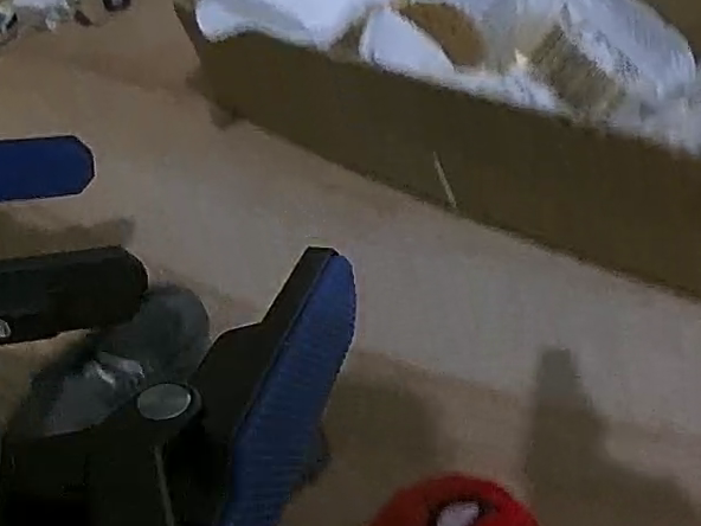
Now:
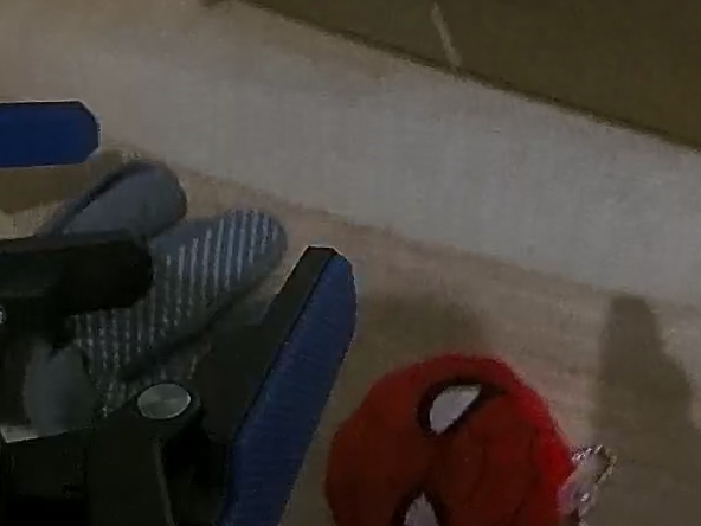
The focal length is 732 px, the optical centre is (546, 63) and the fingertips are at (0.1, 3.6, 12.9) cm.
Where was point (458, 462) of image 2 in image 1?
out of view
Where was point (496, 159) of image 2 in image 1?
[491, 296]
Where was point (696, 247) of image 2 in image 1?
[667, 381]
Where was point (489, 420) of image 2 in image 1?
out of view
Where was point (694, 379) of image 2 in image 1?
[663, 495]
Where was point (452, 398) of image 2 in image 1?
[457, 513]
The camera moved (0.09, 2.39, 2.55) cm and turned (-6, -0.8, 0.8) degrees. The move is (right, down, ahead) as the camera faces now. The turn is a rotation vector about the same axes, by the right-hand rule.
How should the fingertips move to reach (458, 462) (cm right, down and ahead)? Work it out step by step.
In image 1: out of view, so can't triangulate
Estimated depth ≈ 11.6 cm
Right of the camera ≈ -1.6 cm
Down from the camera ≈ 7.1 cm
Offset = (right, down, depth) - fingertips = (-1.6, 7.1, 11.6) - (0.1, 3.6, 12.9) = (-1.7, 3.5, -1.3) cm
Would closing now pinch that exact spot? no
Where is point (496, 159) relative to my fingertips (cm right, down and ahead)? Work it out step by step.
In image 1: (491, 296)
Lens distortion: too large to triangulate
Estimated depth ≈ 21.4 cm
Right of the camera = (x - centre x) * depth / focal length = (496 - 546) * 21.4 / 732 = -1.5 cm
Down from the camera = (y - centre y) * depth / focal length = (159 - 63) * 21.4 / 732 = 2.8 cm
Offset = (right, down, depth) - fingertips = (-1.5, 2.8, 21.4) - (0.1, 3.6, 12.9) = (-1.6, -0.8, 8.5) cm
Would closing now pinch that exact spot? no
